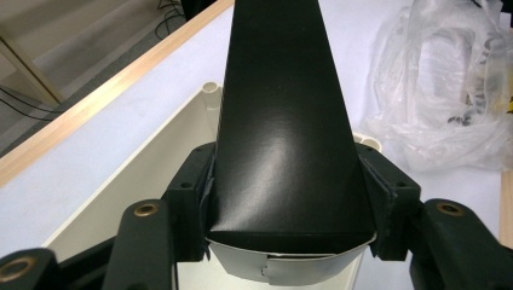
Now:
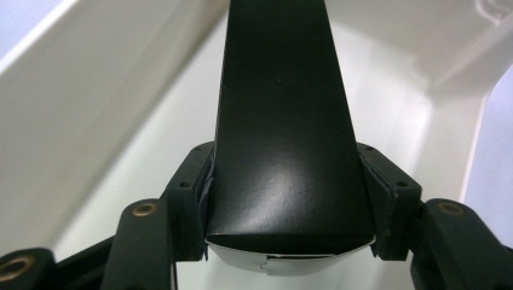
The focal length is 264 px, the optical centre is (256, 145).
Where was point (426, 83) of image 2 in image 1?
hidden
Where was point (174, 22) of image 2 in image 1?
[175, 165]
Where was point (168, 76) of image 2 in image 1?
hidden
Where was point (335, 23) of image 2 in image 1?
hidden
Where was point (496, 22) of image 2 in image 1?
hidden
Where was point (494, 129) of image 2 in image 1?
hidden
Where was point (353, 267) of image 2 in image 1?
out of view
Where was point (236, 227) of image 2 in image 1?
moved
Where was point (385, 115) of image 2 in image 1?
hidden
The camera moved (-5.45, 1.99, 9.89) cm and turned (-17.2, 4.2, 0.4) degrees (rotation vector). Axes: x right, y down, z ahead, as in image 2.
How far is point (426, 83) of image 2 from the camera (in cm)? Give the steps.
Match in image 1: hidden, so can't triangulate
Estimated depth ≈ 19.0 cm
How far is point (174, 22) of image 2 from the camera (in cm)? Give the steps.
Match in image 1: (175, 165)
Lens distortion: small
Without the rotation = (175, 165) rotated by (17.2, -4.2, -0.4) degrees = (151, 85)
Parallax in y = 85 − 22 = 63 px
Pixels from centre = 85 − 145 = -60 px
Depth = (focal length × move down − pixels from centre × move ahead) ÷ parallax = (264 × 1.99 − (-60) × 9.89) ÷ 63 = (525.36 − (-593.4)) ÷ 63 = 1118.76 ÷ 63 = 17.8 cm
